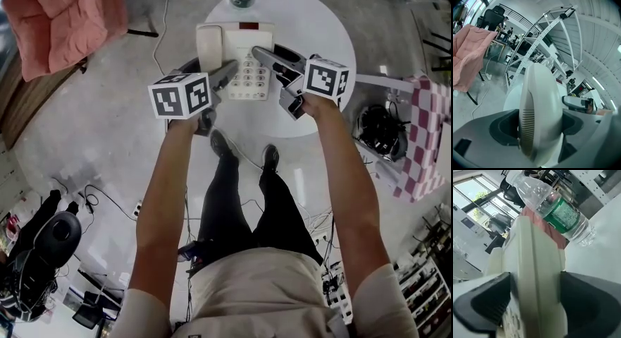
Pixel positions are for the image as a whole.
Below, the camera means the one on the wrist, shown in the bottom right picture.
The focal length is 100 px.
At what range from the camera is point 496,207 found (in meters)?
4.819

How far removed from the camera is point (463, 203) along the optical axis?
3.542m

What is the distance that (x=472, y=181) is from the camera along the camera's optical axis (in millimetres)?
4267

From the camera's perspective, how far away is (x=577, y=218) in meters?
0.182

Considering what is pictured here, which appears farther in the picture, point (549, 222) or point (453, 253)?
point (453, 253)

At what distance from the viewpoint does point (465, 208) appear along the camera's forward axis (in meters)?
3.442

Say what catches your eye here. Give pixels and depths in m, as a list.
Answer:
- bottle [556, 213]: 0.172 m

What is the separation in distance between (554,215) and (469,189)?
618.8cm

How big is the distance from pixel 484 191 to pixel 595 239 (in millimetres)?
6432

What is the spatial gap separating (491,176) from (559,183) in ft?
21.081

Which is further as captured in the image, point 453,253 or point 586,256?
point 453,253

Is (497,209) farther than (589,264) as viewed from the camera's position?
Yes

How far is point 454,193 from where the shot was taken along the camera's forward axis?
132.30 inches

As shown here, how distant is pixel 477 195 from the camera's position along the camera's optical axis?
4.187 meters

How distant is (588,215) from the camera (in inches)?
46.85

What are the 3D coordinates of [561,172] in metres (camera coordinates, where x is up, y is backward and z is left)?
(3.415, -3.283, -1.118)

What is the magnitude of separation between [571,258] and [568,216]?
0.343ft

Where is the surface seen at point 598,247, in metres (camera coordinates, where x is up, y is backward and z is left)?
(0.008, -0.183, -0.121)
